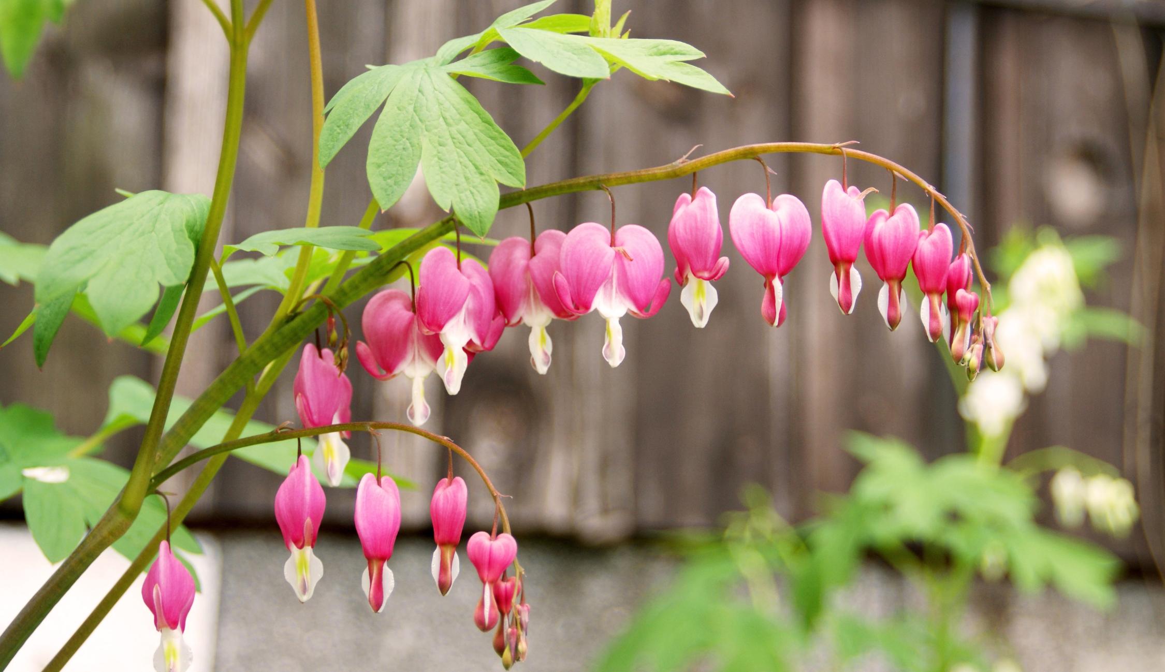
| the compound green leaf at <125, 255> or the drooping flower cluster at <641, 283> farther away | The drooping flower cluster. |
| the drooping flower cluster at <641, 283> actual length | 6 inches. |
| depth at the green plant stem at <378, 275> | 12 inches. |
